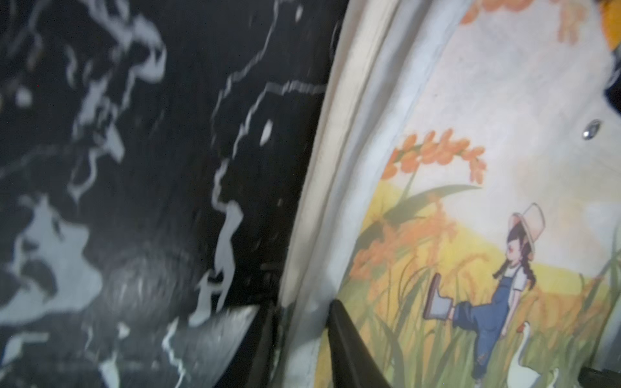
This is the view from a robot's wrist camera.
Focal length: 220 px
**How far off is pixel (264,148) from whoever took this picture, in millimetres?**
87 mm

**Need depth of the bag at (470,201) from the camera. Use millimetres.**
121 mm

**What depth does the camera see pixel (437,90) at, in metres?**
0.095 m

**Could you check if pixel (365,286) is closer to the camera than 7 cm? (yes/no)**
no

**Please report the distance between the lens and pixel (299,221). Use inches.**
3.4 in

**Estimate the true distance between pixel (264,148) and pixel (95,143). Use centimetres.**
5.4 cm

